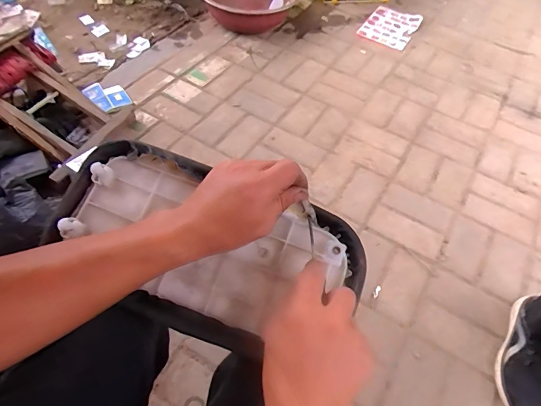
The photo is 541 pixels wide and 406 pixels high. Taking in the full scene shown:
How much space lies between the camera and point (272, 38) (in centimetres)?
151.8

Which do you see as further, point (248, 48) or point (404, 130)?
point (248, 48)

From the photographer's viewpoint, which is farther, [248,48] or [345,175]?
[248,48]

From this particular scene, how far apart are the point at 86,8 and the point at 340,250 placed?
1669mm

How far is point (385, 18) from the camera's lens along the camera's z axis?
5.229 feet

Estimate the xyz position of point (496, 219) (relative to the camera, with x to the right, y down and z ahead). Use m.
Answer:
(0.628, 0.046, 1.056)

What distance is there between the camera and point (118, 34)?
1495mm

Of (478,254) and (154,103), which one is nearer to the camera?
(478,254)

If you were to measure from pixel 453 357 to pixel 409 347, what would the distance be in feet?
0.315

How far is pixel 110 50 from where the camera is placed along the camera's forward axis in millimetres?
1404

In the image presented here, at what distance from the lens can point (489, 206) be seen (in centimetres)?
107.6

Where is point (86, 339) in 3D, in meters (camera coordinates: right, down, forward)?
(-0.168, 0.124, 0.347)

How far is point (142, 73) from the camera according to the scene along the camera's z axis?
4.318 ft

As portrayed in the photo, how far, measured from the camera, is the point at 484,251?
3.259 ft

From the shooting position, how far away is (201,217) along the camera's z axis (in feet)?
1.083

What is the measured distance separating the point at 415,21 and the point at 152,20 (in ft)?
3.613

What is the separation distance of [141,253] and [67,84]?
104.2 centimetres

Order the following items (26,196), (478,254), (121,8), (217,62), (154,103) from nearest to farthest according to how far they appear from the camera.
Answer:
1. (26,196)
2. (478,254)
3. (154,103)
4. (217,62)
5. (121,8)

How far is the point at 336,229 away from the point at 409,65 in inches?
49.75

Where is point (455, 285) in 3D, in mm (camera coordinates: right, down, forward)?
(452, 201, 925)

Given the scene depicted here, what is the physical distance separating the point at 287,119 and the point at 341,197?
0.349 m

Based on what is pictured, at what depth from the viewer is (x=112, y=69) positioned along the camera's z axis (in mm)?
1340

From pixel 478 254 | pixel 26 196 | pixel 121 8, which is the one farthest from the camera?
pixel 121 8
